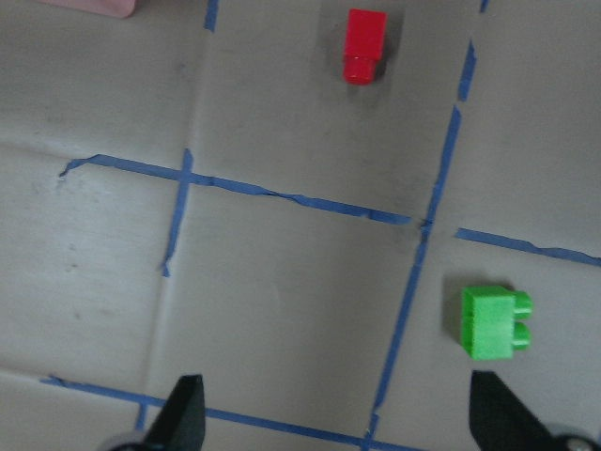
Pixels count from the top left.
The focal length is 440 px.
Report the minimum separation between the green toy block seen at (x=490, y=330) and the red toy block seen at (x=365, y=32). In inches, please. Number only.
8.3

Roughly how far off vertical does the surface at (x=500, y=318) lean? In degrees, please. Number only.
88

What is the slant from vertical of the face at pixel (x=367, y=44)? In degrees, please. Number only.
87

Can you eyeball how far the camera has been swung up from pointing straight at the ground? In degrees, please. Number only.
10

